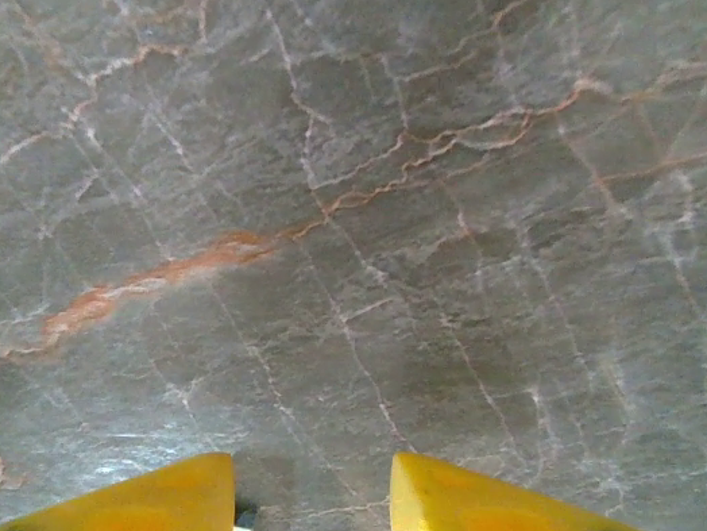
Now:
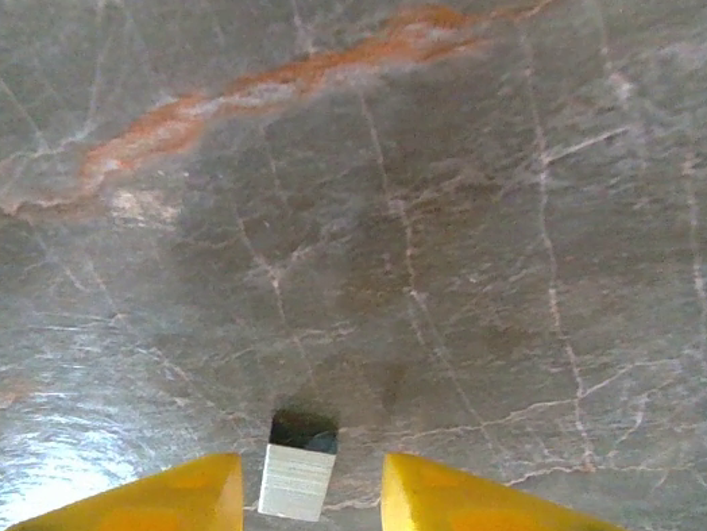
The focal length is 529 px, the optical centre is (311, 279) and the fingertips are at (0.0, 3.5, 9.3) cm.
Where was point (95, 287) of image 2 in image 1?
[65, 404]
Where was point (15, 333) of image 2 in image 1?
[16, 435]
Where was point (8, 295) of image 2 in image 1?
[9, 410]
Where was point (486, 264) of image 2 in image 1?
[327, 387]
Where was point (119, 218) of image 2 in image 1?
[73, 359]
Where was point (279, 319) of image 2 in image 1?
[194, 426]
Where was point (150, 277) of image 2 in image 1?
[100, 398]
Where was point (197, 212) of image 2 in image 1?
[123, 356]
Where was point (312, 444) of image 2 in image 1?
[240, 521]
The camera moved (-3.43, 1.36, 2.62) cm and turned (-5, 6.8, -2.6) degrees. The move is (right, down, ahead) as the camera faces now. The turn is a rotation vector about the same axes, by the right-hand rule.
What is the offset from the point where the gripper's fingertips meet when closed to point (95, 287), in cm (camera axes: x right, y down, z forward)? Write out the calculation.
Same point in image 1: (65, 404)
Lens distortion: small
With the camera's turn undone = (65, 404) rotated by (5, -6.8, 2.6) degrees = (-16, 349)
Parallax in x = -16 − 95 = -111 px
Pixels from centre = -16 − 311 = -327 px
Depth = (focal length × move right − pixels from centre × move ahead) / parallax = (529 × (-3.43) − (-327) × 2.62) / (-111) = (-1814.47 − (-856.74)) / (-111) = -957.73 / (-111) = 8.6 cm
Right of the camera = (x − centre x) × depth / focal length = (95 − 311) × 8.6 / 529 = -3.5 cm
Down from the camera = (y − centre y) × depth / focal length = (287 − 279) × 8.6 / 529 = 0.1 cm
From the fingertips = (right, down, depth) − fingertips = (-3.5, 0.1, 8.6) − (0.0, 3.5, 9.3) = (-3.5, -3.4, -0.7) cm
Is that point where the fingertips would close? no
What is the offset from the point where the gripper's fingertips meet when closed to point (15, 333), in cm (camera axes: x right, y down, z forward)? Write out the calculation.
Same point in image 1: (16, 435)
Lens distortion: small
With the camera's turn undone = (16, 435) rotated by (5, -6.8, 2.6) degrees = (-71, 380)
Parallax in x = -71 − 15 = -86 px
Pixels from centre = -71 − 311 = -382 px
Depth = (focal length × move right − pixels from centre × move ahead) / parallax = (529 × (-3.43) − (-382) × 2.62) / (-86) = (-1814.47 − (-1000.84)) / (-86) = -813.63 / (-86) = 9.5 cm
Right of the camera = (x − centre x) × depth / focal length = (15 − 311) × 9.5 / 529 = -5.3 cm
Down from the camera = (y − centre y) × depth / focal length = (333 − 279) × 9.5 / 529 = 1.0 cm
From the fingertips = (right, down, depth) − fingertips = (-5.3, 1.0, 9.5) − (0.0, 3.5, 9.3) = (-5.3, -2.5, 0.2) cm
Is that point where the fingertips would close? no
